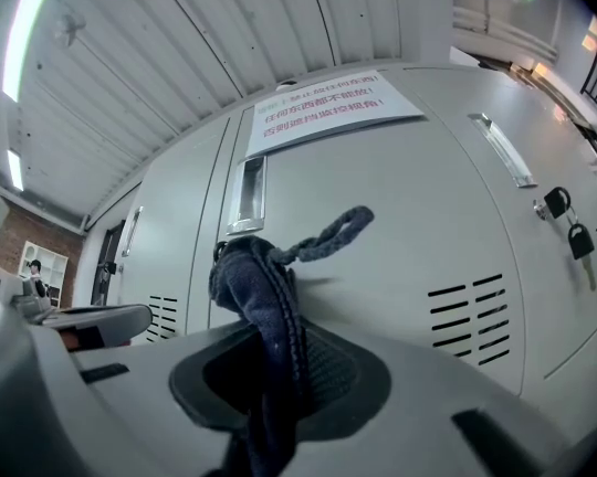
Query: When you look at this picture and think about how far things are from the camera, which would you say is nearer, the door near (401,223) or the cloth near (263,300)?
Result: the cloth
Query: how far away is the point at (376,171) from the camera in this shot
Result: 0.137 metres
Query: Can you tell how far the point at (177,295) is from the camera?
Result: 0.155 metres
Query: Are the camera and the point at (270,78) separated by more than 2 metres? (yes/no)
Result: no
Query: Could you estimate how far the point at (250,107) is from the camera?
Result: 0.248 metres
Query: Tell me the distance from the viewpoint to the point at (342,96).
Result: 0.185 metres
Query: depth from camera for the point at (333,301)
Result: 0.114 metres
